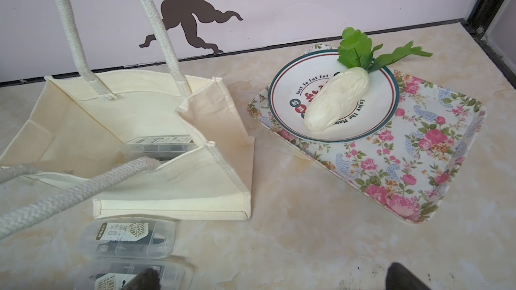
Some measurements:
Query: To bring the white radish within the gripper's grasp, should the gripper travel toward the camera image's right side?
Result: yes
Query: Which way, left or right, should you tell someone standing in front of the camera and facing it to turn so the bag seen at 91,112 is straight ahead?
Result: right
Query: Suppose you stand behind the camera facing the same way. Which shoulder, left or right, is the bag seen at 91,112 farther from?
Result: right
